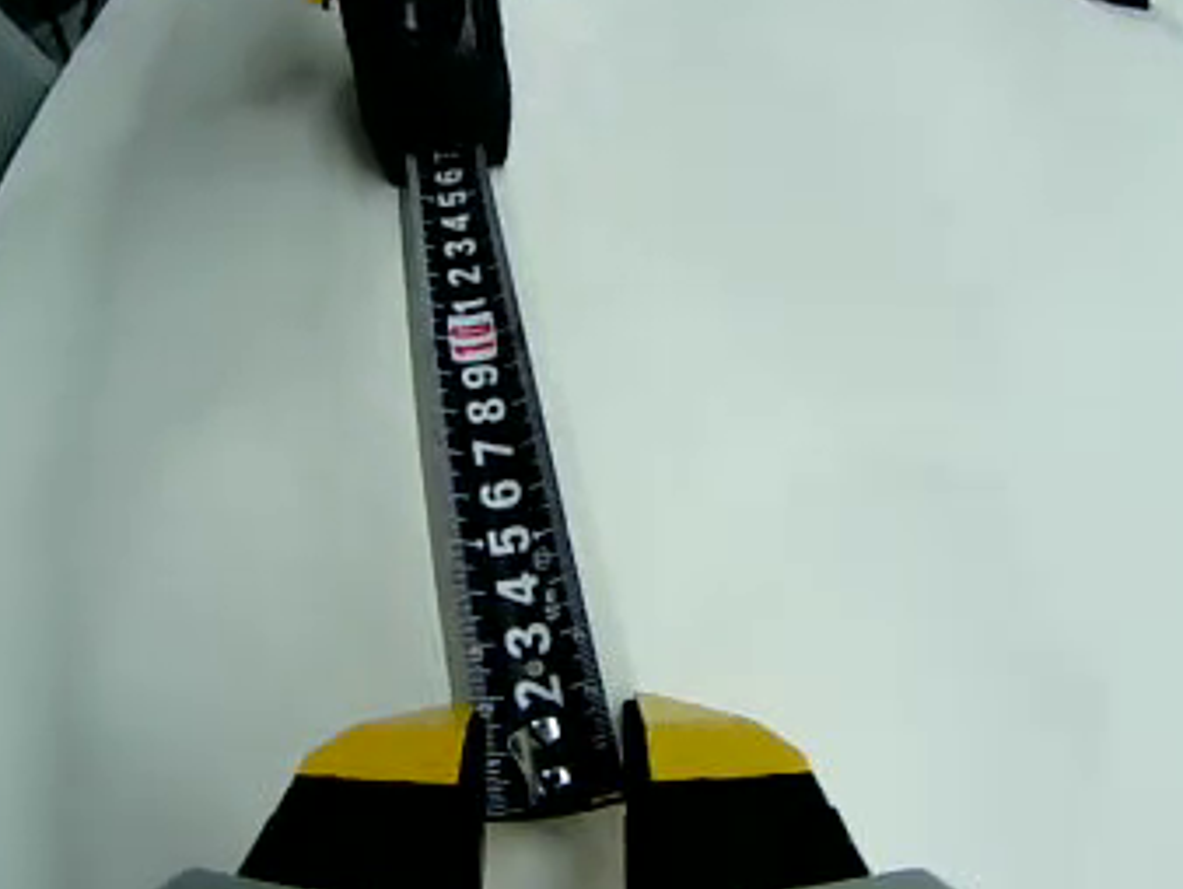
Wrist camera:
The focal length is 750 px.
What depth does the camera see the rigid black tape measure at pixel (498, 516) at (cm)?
It's 14 centimetres away.

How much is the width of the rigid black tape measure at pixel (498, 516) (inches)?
Approximately 1 inch.

